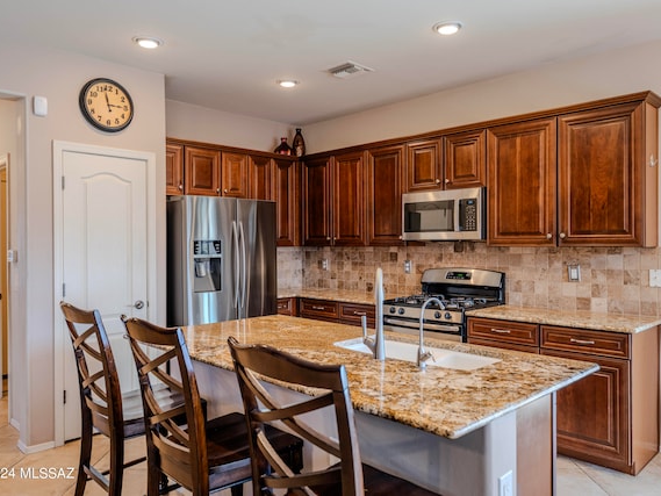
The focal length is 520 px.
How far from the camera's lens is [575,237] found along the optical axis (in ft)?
10.9

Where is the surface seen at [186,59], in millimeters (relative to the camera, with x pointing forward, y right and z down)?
(3602, -997, -1305)

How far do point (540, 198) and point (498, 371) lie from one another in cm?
204

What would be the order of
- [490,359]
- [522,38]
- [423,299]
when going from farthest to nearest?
1. [423,299]
2. [522,38]
3. [490,359]

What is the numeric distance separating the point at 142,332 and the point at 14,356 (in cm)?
241

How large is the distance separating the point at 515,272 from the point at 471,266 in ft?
1.28

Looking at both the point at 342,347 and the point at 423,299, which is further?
the point at 423,299

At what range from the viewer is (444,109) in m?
4.41

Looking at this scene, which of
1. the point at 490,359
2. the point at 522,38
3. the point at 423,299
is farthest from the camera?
the point at 423,299

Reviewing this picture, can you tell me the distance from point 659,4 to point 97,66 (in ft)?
11.4

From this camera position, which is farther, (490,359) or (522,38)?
(522,38)

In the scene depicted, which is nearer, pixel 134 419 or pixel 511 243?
pixel 134 419

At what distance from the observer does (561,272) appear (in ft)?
12.1

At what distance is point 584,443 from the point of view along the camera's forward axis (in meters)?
3.05

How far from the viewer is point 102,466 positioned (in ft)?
10.2

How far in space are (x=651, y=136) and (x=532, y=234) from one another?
0.92 meters

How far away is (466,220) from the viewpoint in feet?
12.7

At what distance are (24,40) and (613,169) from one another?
148 inches

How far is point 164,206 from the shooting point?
3902 millimetres

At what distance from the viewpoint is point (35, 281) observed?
131 inches

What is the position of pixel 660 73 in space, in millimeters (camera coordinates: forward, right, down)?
(3236, 2110, -1114)

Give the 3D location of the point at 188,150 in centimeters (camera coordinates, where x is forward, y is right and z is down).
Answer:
(437, -119, -82)

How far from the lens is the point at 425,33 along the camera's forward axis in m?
3.13
